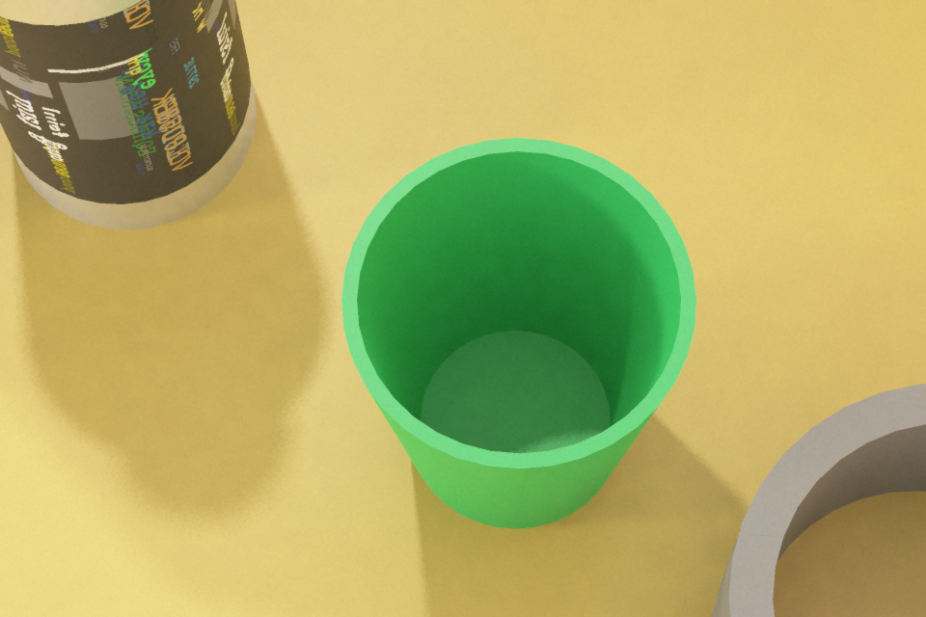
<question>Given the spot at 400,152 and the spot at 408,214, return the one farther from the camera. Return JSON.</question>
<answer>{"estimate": "spot at 400,152"}</answer>
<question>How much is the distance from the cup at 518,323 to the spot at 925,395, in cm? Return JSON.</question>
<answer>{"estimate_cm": 9.7}</answer>
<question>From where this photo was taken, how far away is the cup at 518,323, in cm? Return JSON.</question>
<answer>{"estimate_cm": 53.9}</answer>
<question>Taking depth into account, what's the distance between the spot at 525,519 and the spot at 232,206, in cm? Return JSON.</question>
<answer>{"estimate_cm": 10.4}</answer>
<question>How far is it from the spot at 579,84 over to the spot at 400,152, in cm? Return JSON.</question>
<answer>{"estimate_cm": 4.5}</answer>
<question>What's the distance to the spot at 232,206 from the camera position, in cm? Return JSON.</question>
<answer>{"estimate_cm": 55.8}</answer>
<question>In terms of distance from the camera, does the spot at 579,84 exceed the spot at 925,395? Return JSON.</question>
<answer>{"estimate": true}</answer>
